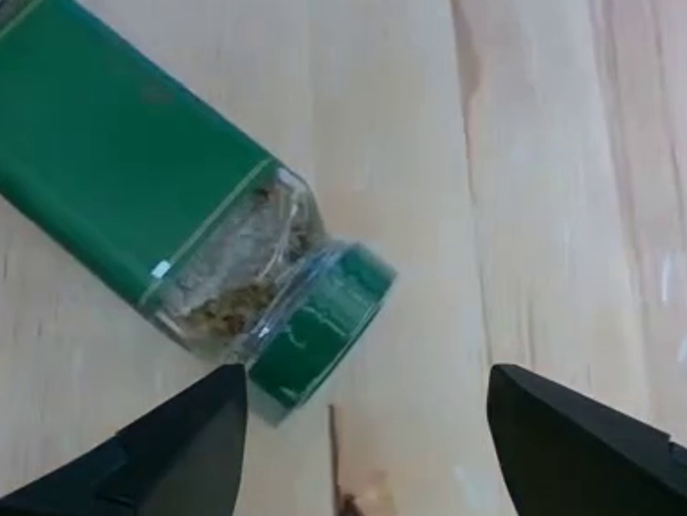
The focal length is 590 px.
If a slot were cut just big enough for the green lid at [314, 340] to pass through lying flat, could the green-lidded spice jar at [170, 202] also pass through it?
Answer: no
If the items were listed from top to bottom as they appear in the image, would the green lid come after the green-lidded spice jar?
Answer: yes
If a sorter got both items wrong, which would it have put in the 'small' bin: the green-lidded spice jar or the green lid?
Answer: the green-lidded spice jar
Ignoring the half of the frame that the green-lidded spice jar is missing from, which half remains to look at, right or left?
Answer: left
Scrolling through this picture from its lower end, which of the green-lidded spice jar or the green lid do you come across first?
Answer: the green lid
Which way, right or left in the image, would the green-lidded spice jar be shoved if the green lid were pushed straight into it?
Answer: left
